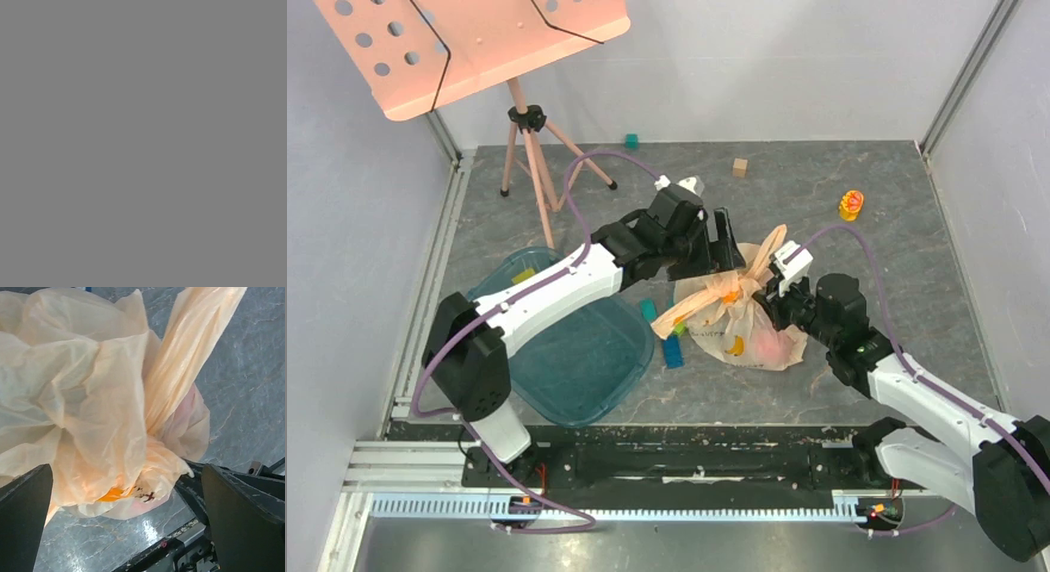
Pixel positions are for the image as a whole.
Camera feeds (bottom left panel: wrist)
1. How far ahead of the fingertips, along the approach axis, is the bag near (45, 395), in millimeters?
33 millimeters
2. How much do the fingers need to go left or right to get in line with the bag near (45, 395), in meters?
0.044 meters to the left
